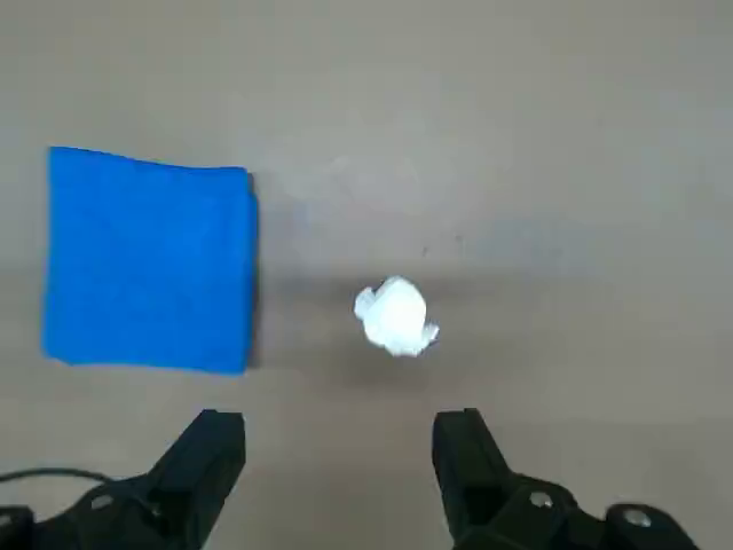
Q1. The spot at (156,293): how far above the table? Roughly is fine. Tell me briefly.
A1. It's 3cm up.

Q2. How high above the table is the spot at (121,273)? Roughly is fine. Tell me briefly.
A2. Its height is 4cm.

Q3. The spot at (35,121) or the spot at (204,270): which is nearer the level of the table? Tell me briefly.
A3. It's the spot at (35,121).

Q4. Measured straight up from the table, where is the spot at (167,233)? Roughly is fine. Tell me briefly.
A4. Its height is 3cm.

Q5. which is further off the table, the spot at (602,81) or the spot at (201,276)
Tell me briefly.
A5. It's the spot at (201,276).

